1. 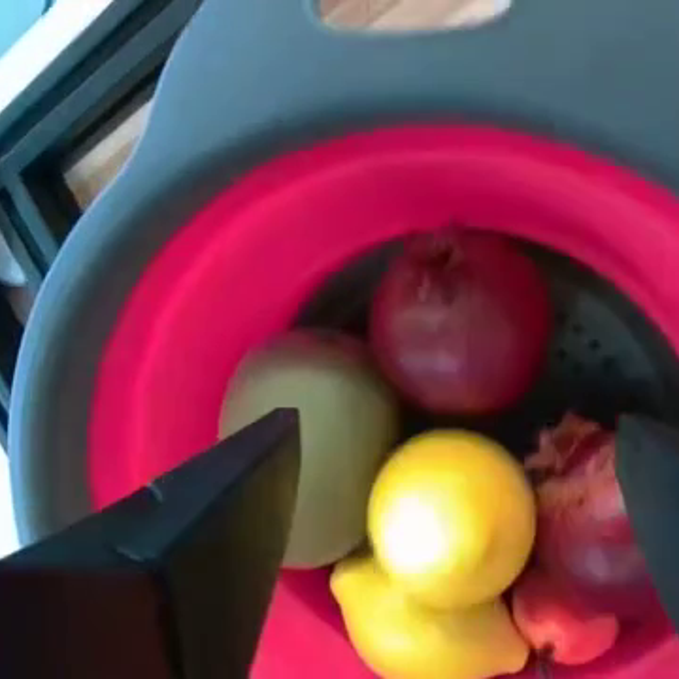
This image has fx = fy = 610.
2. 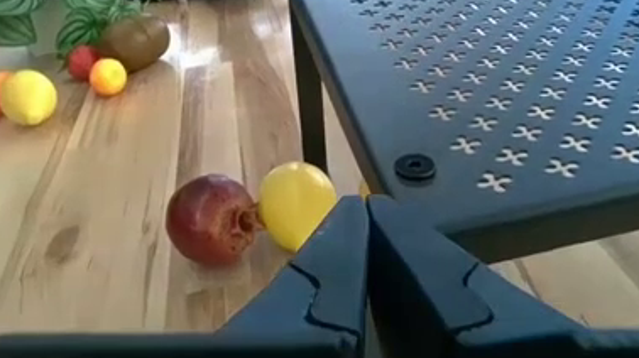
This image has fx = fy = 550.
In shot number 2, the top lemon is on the left.
